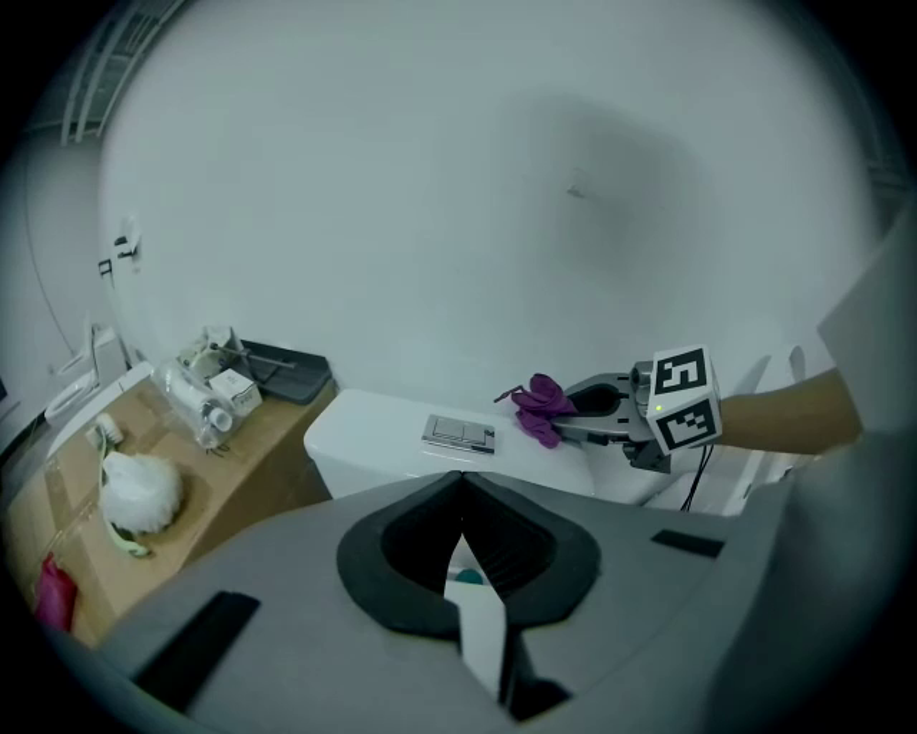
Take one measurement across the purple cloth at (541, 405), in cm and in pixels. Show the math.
Real span ≈ 7.3 cm
Endpoints: (521, 426), (561, 387)
Span in the image = √((561 − 521)² + (426 − 387)²) = 56 px
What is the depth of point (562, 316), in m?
0.33
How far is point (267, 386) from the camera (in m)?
0.38
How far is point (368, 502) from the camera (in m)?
0.07
